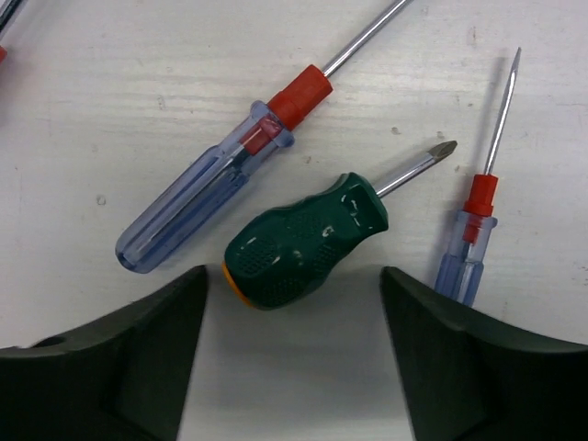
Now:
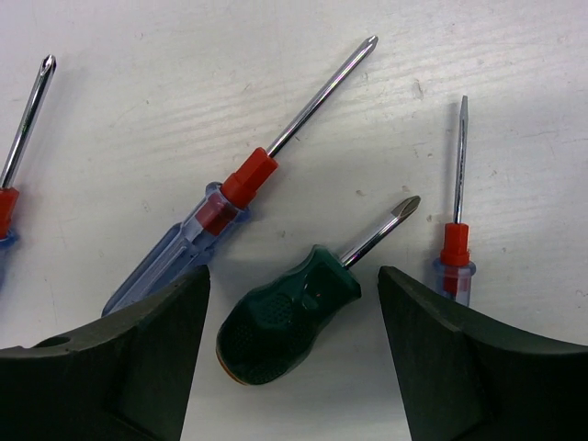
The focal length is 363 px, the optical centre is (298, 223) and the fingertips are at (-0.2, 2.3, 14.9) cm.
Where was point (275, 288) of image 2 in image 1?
[301, 207]
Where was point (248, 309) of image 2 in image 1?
[270, 222]
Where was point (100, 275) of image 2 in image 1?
[88, 174]
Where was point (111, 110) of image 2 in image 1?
out of view
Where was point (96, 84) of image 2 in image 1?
out of view
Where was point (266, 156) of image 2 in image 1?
[322, 76]
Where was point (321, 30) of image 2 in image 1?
out of view
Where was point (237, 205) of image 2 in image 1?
[285, 125]
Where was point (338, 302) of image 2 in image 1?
[365, 230]
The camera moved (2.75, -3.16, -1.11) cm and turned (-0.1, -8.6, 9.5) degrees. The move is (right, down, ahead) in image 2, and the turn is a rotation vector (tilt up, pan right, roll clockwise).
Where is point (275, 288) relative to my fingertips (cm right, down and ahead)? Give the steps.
Match in image 1: (301, 207)
Lens distortion: small
Corrected for the turn = (301, 207) rotated by (0.1, 8.6, -9.5) degrees = (353, 201)
Shift in y = 201 − 288 = -87 px
Pixels from centre = 201 − 223 = -22 px
Depth = (focal length × move down − pixels from centre × move ahead) / shift = (363 × (-3.16) − (-22) × (-1.11)) / (-87) = (-1147.08 − 24.42) / (-87) = -1171.5 / (-87) = 13.5 cm
Right of the camera = (x − centre x) × depth / focal length = (275 − 298) × 13.5 / 363 = -0.9 cm
Down from the camera = (y − centre y) × depth / focal length = (288 − 223) × 13.5 / 363 = 2.4 cm
Offset = (right, down, depth) − fingertips = (-0.9, 2.4, 13.5) − (-0.2, 2.3, 14.9) = (-0.7, 0.1, -1.4) cm
Would closing now pinch that exact spot? maybe
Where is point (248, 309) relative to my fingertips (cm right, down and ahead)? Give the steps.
Match in image 1: (270, 222)
Lens distortion: small
Corrected for the turn = (270, 222) rotated by (0.1, 8.6, -9.5) degrees = (325, 221)
Shift in y = 221 − 309 = -88 px
Pixels from centre = 221 − 223 = -2 px
Depth = (focal length × move down − pixels from centre × move ahead) / shift = (363 × (-3.16) − (-2) × (-1.11)) / (-88) = (-1147.08 − 2.22) / (-88) = -1149.3 / (-88) = 13.1 cm
Right of the camera = (x − centre x) × depth / focal length = (248 − 298) × 13.1 / 363 = -1.8 cm
Down from the camera = (y − centre y) × depth / focal length = (309 − 223) × 13.1 / 363 = 3.1 cm
Offset = (right, down, depth) − fingertips = (-1.8, 3.1, 13.1) − (-0.2, 2.3, 14.9) = (-1.6, 0.8, -1.8) cm
Would closing now pinch that exact spot? yes
